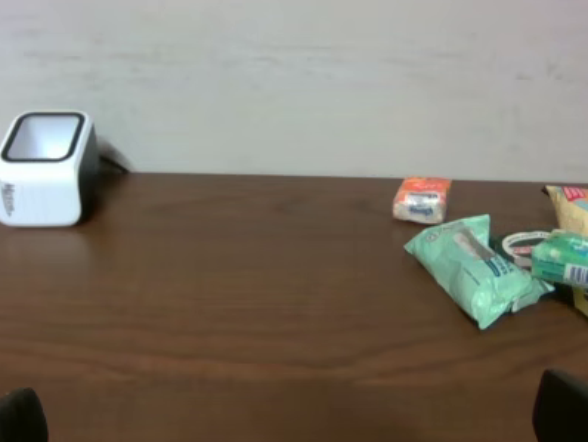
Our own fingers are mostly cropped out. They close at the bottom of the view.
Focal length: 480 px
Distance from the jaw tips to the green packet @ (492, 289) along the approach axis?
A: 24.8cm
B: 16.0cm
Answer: A: 24.8cm
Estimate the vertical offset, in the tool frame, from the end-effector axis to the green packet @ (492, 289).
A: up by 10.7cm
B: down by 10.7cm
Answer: B: down by 10.7cm
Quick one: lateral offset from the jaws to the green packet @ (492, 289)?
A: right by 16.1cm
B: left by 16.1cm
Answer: A: right by 16.1cm
